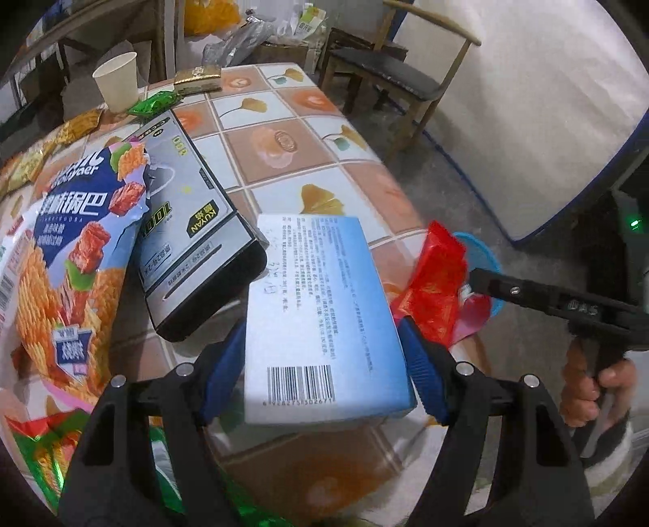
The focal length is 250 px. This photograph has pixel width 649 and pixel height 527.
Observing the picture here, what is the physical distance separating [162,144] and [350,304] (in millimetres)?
192

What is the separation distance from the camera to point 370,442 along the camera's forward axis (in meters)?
0.13

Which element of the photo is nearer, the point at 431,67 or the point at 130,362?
the point at 130,362

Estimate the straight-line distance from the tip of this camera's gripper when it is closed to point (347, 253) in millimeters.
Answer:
41

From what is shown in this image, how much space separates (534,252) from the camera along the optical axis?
1088 mm

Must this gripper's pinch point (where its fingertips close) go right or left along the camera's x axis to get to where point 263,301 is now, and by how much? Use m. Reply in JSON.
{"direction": "left", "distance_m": 0.029}

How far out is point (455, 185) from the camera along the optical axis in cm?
113.2

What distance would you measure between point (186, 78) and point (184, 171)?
0.855 ft

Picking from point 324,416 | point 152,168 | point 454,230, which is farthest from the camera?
point 454,230

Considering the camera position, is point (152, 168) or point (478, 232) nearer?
point (152, 168)

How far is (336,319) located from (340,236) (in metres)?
0.06

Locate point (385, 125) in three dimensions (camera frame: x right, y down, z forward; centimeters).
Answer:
(33.0, -74.9, 123.6)

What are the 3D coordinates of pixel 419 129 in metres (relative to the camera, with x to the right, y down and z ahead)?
(0.439, -0.615, 1.017)

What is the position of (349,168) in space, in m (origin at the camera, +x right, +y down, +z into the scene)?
(0.023, -0.096, 0.252)

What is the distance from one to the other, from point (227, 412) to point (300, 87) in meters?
0.43

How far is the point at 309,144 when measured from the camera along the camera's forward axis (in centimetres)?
25.8

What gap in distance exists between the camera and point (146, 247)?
12.5 centimetres

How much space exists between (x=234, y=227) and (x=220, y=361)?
0.212 ft

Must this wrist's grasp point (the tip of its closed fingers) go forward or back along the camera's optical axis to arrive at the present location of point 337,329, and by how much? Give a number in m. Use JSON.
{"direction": "back", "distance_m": 0.023}

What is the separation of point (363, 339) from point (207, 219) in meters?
0.10

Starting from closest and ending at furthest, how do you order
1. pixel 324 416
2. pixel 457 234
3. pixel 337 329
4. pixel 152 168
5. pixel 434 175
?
pixel 324 416 → pixel 337 329 → pixel 152 168 → pixel 457 234 → pixel 434 175

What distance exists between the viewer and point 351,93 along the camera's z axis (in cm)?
108.6

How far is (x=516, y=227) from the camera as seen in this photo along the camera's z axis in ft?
3.23

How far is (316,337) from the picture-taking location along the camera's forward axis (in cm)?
10.3

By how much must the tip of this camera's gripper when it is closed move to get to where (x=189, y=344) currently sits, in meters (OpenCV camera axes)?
(-0.090, 0.022, 0.010)

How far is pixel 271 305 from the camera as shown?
11.2 cm
